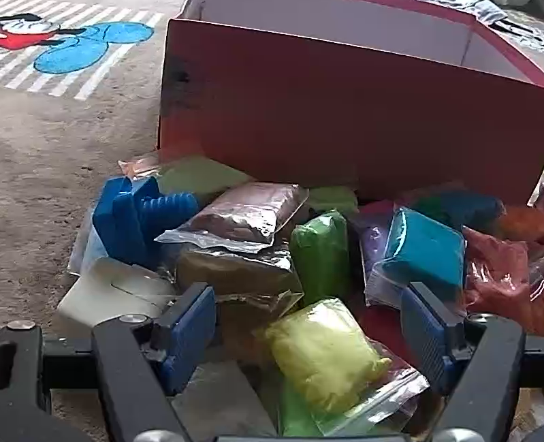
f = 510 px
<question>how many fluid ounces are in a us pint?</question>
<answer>there are 16 us fluid ounces in a us pint.</answer>
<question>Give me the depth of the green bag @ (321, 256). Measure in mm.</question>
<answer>228 millimeters</answer>
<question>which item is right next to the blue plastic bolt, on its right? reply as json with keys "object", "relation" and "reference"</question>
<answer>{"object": "shiny pinkish-brown packet", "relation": "next to", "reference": "blue plastic bolt"}</answer>
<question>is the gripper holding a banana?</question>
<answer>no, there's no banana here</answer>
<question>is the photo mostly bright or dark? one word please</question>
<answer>bright</answer>
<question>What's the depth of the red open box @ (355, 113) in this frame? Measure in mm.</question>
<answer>303 millimeters</answer>
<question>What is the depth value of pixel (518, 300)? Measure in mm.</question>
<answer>236 millimeters</answer>
